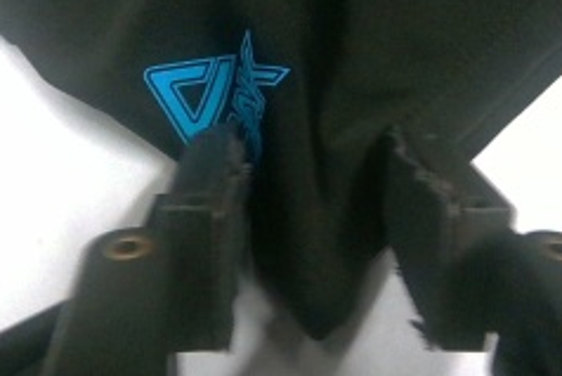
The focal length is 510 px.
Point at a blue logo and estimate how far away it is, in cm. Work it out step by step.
Position in the image: (230, 74)
Edge pixels: (154, 66), (266, 103)
Size in pixels = √((266 − 154)² + (103 − 66)²) = 118 px
Real size ≈ 2.2 cm
Distance from the camera = focal length × real size ÷ size in pixels = 510 × 2.2 ÷ 118 = 9.5 cm
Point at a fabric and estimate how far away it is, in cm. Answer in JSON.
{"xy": [319, 3], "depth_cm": 10.0}
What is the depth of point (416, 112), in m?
0.099
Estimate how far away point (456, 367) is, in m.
0.103
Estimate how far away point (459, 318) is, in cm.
7.2
